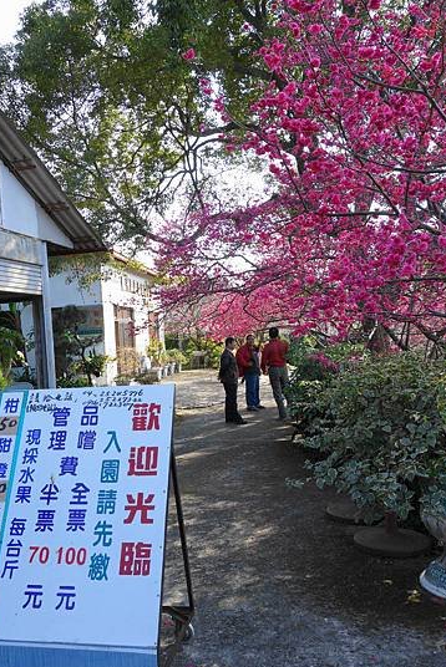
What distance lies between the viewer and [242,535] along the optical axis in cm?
539

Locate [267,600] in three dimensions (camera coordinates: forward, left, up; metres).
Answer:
(4.07, -0.30, -1.82)

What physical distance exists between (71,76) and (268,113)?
733 centimetres

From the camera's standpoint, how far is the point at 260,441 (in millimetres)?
9739

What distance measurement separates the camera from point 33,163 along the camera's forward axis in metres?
8.02

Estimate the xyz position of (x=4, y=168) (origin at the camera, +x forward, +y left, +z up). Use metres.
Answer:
(7.95, 2.93, 2.21)

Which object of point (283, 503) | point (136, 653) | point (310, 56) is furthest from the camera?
point (283, 503)

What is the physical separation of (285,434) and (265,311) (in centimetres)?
222

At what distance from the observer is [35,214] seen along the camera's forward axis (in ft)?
28.4

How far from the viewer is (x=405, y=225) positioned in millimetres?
4451

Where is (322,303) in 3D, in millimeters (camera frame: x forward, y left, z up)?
(5191, -861, 265)

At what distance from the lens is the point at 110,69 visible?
10994 millimetres

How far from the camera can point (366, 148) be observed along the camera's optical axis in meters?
4.76

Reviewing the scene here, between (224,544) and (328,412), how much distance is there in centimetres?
152

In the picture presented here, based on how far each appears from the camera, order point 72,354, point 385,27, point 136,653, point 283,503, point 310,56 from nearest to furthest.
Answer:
1. point 136,653
2. point 310,56
3. point 385,27
4. point 283,503
5. point 72,354

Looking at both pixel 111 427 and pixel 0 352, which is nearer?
pixel 111 427

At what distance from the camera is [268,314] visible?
1026cm

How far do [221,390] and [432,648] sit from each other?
616 inches

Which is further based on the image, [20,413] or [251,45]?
[251,45]

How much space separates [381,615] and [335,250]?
3735 millimetres

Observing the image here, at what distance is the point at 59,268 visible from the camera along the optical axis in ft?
45.8

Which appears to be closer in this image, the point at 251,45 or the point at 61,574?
the point at 61,574

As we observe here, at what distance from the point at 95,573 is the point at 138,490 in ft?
1.47
